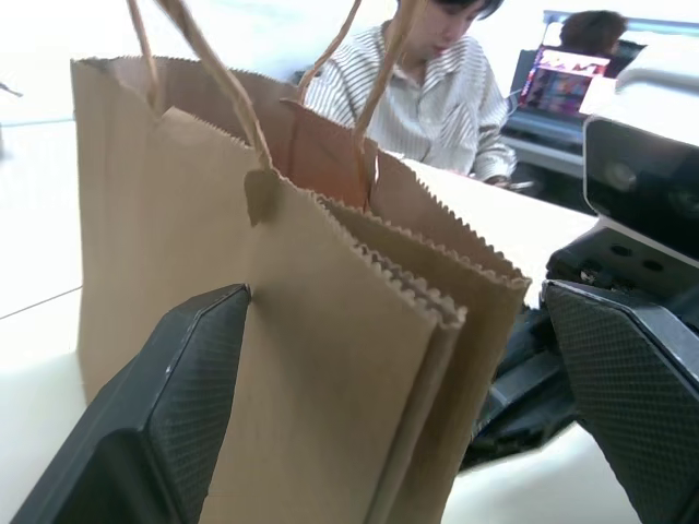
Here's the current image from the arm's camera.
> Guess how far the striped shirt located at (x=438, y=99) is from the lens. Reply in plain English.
Somewhere near 94.8cm.
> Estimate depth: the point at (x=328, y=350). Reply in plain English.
I'd estimate 8.7cm.
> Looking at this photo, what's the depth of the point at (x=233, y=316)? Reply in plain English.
Roughly 9.1cm.
